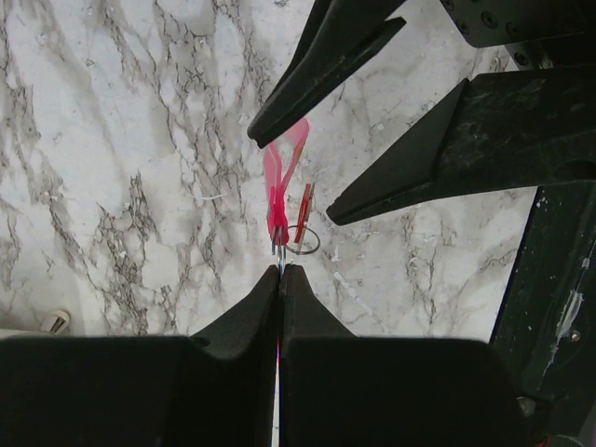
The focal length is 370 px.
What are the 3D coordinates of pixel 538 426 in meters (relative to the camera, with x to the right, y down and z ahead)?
(0.275, 0.229, 0.419)

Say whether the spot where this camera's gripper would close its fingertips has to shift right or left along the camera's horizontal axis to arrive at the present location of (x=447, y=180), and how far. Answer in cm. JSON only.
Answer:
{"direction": "right", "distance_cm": 4.9}

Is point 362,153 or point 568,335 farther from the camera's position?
point 568,335

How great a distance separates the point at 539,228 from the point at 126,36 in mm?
417

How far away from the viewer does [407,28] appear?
299 mm

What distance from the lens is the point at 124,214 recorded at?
0.370 meters

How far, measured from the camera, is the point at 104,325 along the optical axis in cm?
41.6

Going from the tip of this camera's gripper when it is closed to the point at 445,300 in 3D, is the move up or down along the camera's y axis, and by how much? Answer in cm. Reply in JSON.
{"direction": "down", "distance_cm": 5.6}

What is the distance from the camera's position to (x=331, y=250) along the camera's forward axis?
0.367 metres

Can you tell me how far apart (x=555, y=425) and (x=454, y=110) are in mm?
468

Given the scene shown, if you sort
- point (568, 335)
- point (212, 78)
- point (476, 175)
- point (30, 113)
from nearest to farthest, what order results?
point (476, 175)
point (212, 78)
point (30, 113)
point (568, 335)

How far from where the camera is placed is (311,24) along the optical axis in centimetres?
11.9

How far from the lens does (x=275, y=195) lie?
0.159 meters

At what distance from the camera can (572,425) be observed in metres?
0.416

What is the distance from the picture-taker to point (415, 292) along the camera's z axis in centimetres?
37.6

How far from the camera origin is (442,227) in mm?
352

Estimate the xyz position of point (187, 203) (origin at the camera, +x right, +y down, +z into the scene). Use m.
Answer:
(-0.113, -0.025, 0.361)

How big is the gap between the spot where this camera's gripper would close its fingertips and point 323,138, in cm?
21.1

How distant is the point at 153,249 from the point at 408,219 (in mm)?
261

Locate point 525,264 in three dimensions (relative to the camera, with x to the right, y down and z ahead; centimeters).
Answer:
(22.3, 3.6, 35.9)

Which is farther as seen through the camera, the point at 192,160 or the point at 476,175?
the point at 192,160

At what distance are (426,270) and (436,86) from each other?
6.85 inches

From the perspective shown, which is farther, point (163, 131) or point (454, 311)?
point (454, 311)

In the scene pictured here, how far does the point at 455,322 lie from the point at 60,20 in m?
0.473

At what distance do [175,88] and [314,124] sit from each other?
12.9 centimetres

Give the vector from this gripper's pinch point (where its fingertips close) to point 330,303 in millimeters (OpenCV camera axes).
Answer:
(38, 61, 238)

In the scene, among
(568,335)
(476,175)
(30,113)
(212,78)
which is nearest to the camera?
(476,175)
